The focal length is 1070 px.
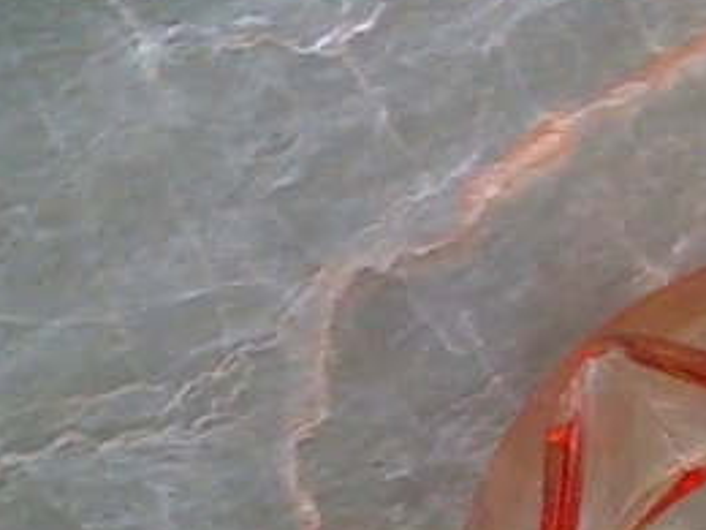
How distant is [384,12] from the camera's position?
0.156 metres

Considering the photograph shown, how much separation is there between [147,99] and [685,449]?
9.2cm

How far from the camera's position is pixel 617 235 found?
0.152 meters

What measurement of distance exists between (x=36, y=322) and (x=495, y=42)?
0.251 feet

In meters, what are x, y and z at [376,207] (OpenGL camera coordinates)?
(0.004, 0.008, -0.155)

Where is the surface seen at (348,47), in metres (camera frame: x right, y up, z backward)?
(0.000, 0.030, -0.156)

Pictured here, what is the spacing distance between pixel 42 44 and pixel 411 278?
6.1 centimetres

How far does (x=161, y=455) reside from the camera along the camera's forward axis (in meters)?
0.158

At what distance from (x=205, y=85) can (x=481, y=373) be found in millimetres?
57

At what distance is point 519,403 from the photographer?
0.153 m

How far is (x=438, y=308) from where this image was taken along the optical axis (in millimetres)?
154

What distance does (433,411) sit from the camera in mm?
154

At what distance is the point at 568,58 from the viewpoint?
0.153 meters

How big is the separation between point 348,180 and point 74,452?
0.183 ft

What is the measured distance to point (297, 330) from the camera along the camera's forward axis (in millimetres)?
156

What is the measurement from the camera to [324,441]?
0.155 metres

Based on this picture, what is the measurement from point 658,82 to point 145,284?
7.9 centimetres

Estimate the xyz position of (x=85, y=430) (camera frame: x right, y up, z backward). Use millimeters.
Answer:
(-38, -24, -159)
